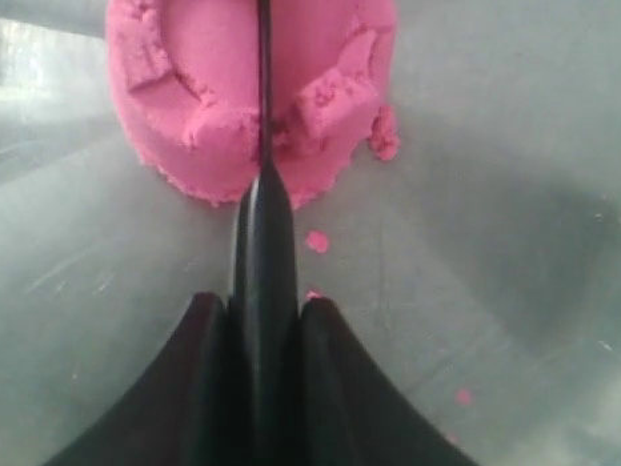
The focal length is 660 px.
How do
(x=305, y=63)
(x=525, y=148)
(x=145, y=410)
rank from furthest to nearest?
(x=525, y=148) → (x=305, y=63) → (x=145, y=410)

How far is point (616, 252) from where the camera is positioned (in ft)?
0.57

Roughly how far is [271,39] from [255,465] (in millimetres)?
85

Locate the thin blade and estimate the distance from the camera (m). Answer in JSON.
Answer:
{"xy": [261, 48], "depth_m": 0.137}

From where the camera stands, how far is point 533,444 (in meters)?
0.16

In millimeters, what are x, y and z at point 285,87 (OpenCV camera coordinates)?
(-5, -31, 138)

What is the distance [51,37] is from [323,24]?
0.257 ft

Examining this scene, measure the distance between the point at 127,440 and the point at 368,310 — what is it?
0.316ft

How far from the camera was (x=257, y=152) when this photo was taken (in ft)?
0.45

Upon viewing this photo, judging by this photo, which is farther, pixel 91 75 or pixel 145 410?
pixel 91 75

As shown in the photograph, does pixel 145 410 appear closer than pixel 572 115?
Yes

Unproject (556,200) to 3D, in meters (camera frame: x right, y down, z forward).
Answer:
(0.064, -0.009, 0.175)

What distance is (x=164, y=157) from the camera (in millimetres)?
141

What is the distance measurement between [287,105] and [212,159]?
0.02 meters

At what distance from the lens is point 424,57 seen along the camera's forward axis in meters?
0.18

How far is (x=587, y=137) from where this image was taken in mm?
179

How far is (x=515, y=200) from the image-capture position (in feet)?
0.57

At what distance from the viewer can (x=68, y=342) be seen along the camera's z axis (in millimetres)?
158

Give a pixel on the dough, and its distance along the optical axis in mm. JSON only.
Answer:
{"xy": [320, 35], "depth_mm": 140}
